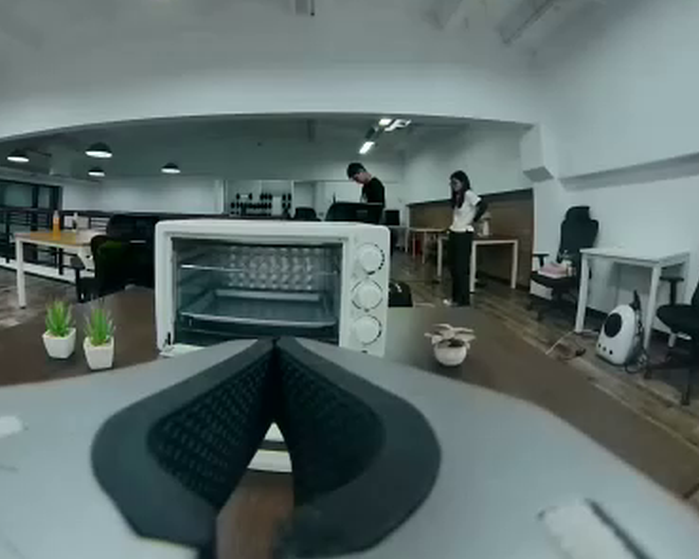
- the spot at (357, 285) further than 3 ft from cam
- no
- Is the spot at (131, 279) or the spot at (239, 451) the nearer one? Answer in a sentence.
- Of the spot at (131, 279) and the spot at (239, 451), the lower depth value goes to the spot at (239, 451).
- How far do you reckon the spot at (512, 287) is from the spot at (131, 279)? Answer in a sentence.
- The distance of the spot at (512, 287) from the spot at (131, 279) is about 15.9 ft.
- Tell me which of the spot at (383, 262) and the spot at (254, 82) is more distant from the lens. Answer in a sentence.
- Of the two, the spot at (383, 262) and the spot at (254, 82), the farther is the spot at (254, 82).
